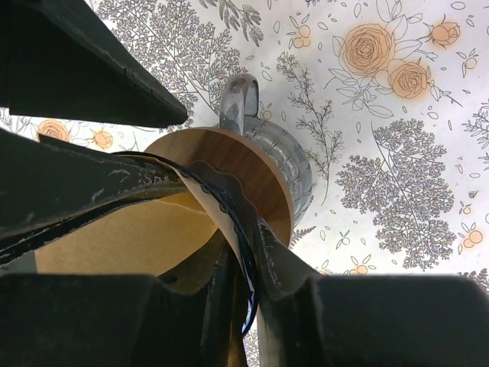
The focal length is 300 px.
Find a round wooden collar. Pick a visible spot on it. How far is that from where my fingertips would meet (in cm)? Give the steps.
Where the fingertips would meet: at (243, 225), depth ~ 14.9 cm
Round wooden collar: at (231, 154), depth ~ 14.9 cm
Ahead = object depth - fingertip depth = 14.9 - 14.9 = 0.0 cm
Right of the fingertips ~ -0.6 cm
Down from the fingertips ~ -3.5 cm
Total distance = sqrt(ahead**2 + right**2 + down**2) = sqrt(0.0**2 + (-0.6)**2 + (-3.5)**2) = 3.6 cm
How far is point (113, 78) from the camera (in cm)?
8.8
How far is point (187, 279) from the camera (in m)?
0.074
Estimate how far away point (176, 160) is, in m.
0.157
